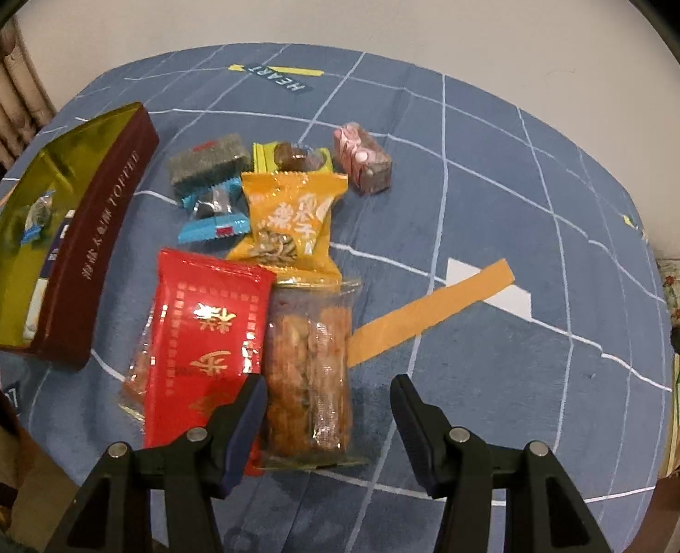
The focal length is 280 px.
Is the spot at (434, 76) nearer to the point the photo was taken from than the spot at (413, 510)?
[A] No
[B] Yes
[A] No
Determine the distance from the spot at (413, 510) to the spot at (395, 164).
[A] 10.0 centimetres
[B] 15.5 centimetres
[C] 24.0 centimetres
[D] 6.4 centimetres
[C] 24.0 centimetres
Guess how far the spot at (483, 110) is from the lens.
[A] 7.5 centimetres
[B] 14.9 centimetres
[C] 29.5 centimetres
[C] 29.5 centimetres
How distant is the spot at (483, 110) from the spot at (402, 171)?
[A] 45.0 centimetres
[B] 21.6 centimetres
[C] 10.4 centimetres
[B] 21.6 centimetres
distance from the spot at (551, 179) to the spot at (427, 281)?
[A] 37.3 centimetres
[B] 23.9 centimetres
[B] 23.9 centimetres
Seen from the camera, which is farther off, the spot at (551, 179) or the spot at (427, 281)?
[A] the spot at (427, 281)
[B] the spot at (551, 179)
[B] the spot at (551, 179)
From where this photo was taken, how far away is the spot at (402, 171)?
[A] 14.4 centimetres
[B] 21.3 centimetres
[B] 21.3 centimetres
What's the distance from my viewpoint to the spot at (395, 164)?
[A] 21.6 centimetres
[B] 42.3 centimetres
[A] 21.6 centimetres
